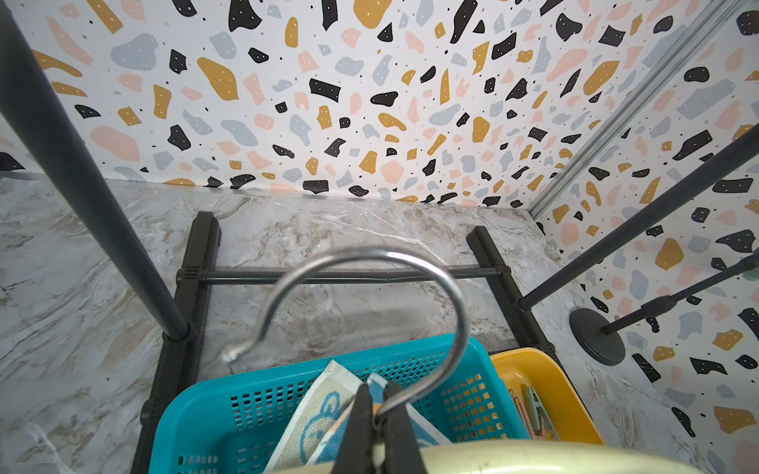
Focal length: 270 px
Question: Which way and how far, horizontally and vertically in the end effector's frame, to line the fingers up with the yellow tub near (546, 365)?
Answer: right by 10.6 inches, down by 10.1 inches

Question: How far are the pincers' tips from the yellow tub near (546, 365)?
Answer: 17.2 inches

